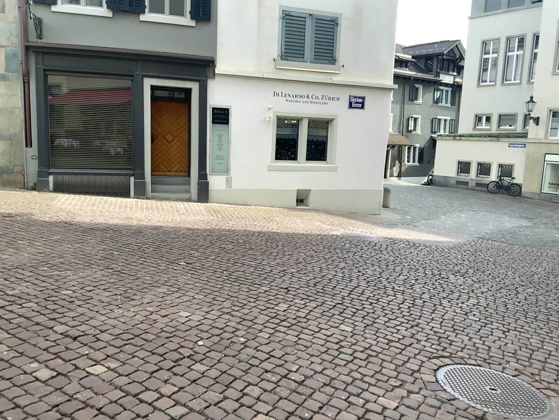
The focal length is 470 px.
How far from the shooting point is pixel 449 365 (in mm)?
3453

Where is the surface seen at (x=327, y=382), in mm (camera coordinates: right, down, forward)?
(330, 1080, 2918)

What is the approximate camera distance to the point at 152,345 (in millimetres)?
3096

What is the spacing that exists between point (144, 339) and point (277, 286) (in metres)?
1.97

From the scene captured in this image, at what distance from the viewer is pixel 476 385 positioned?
320cm

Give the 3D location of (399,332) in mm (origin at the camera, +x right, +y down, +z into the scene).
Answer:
(1066, 1044, 3980)

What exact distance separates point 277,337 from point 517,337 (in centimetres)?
228

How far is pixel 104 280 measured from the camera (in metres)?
4.38

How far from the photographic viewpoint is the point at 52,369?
2.63 m

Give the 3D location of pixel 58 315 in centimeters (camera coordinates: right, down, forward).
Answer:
(-158, 76, 340)

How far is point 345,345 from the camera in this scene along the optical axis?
3.55 m

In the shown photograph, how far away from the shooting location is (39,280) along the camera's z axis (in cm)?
416

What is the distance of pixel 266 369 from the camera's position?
9.78ft

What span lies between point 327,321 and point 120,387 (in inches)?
77.8

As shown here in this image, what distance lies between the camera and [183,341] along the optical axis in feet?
10.6
